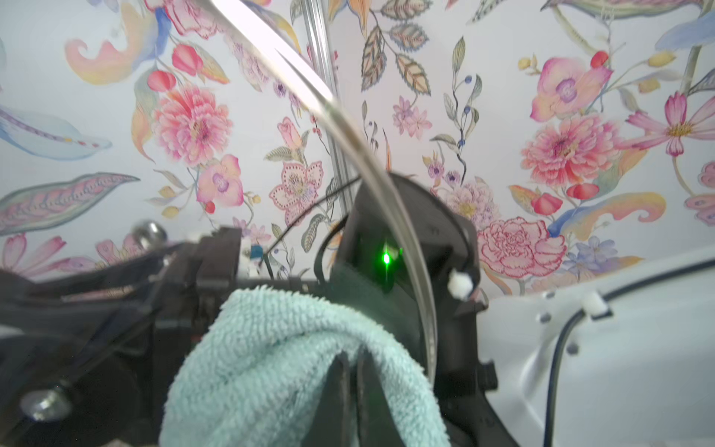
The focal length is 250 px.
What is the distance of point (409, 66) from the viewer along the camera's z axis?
1.677 feet

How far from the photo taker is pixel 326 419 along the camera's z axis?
2.47 inches

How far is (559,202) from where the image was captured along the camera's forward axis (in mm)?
443

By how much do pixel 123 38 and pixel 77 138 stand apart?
149mm

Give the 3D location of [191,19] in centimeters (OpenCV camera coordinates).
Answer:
(-27.3, -31.2, 41.9)

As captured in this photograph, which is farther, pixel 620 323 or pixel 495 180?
pixel 495 180

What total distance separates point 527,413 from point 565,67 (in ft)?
1.516

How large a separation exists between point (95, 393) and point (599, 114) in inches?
22.93

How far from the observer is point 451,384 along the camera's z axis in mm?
135

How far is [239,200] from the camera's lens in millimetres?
517

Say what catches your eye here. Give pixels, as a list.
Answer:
- cloth [271,348]

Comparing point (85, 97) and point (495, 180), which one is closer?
point (85, 97)

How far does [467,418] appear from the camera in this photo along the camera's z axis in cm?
12.1

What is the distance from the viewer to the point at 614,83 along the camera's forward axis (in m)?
0.353

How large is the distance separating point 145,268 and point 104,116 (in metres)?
0.356

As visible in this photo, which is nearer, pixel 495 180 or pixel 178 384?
pixel 178 384

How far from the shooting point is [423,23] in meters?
0.468

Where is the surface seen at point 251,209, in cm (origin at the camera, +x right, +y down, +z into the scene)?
(-22.0, -1.7, 54.1)
